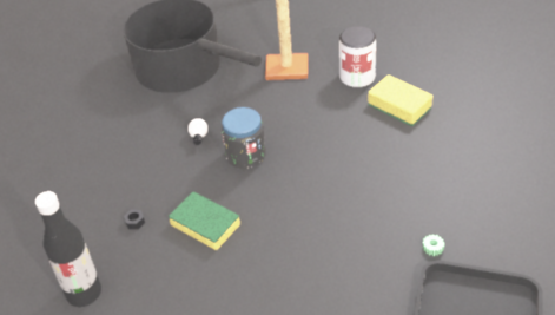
What depth does the camera see the sponge seen at (x=400, y=100) at? [metres] Roughly is fine.
1.5

Report the depth value at the jar seen at (x=243, y=137). [metres] Roughly is fine.
1.4

what depth is the pot seen at (x=177, y=32) at
[metres] Roughly is fine.
1.7

Has point (x=146, y=26) got more than 0.87 m of space between it and the camera? Yes or no?
Yes.

i need the depth for point (x=427, y=241)
[metres] Roughly is fine.
1.3

